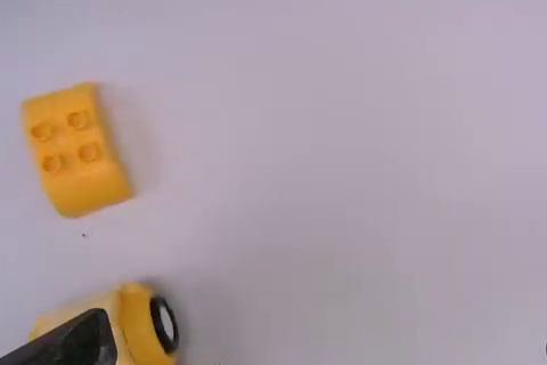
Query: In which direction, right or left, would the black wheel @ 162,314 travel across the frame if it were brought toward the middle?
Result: Right.
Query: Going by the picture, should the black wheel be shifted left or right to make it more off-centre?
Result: Left.
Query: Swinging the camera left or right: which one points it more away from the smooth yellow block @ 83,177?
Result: Right.
